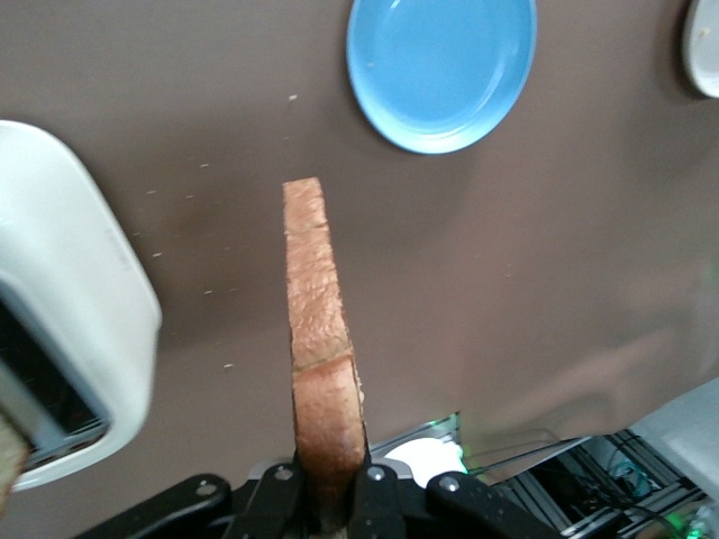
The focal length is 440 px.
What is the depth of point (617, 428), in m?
0.94
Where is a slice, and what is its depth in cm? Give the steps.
Position in the image: (319, 326)
Edges: (291, 356), (353, 351)
Size in pixels = √((353 - 291)² + (356 - 351)²) = 62 px
Physical size ≈ 1.8 cm
Distance = focal length · physical size / size in pixels = 440 · 1.8 / 62 = 12.8 cm
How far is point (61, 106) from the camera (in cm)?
34.4
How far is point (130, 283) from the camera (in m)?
0.36
